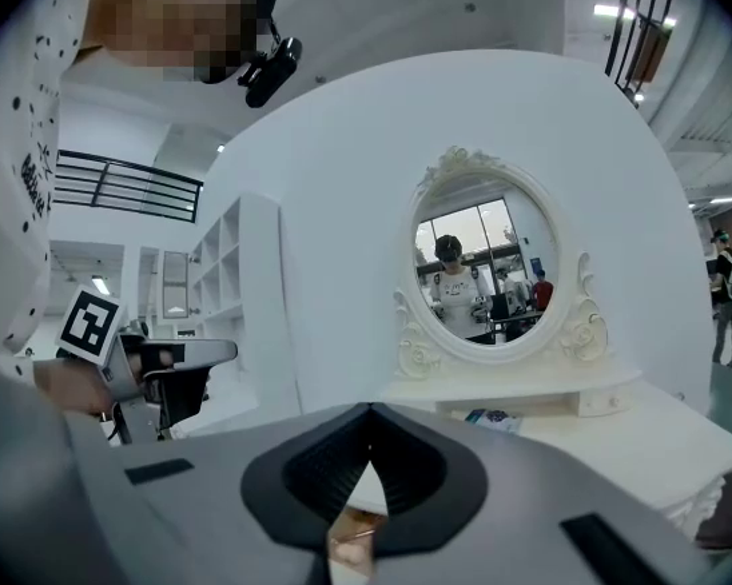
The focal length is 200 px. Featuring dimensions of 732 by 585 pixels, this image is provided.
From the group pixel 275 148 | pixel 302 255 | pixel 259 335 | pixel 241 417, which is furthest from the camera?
pixel 275 148

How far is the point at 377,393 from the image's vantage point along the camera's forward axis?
768 millimetres

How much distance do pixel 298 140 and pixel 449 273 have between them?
1294 mm

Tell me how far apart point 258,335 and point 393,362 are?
672 mm

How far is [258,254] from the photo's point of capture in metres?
1.02

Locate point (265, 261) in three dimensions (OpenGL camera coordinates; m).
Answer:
(-0.556, 0.176, -1.045)

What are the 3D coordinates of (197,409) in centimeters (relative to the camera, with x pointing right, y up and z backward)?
(-22.4, -15.1, -19.5)

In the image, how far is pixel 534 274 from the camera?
50.0cm

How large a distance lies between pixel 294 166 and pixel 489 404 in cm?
152.6

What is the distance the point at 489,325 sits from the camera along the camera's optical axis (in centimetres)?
56.1

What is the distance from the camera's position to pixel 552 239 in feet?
1.53

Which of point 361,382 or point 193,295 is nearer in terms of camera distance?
point 361,382

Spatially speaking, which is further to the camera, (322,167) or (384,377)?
(322,167)

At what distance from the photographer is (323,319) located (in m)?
0.94

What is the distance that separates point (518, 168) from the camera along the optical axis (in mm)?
487

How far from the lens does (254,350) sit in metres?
0.89

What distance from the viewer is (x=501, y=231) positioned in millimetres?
559

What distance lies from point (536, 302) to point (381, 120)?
1.00 metres

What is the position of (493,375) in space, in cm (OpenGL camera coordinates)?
(37.5, -24.3, -50.6)

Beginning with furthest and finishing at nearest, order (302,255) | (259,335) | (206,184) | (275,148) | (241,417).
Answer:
(206,184)
(275,148)
(302,255)
(259,335)
(241,417)

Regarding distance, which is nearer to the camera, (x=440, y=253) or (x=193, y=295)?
(x=440, y=253)

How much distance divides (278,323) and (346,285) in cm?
47.3

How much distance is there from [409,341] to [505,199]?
571 millimetres
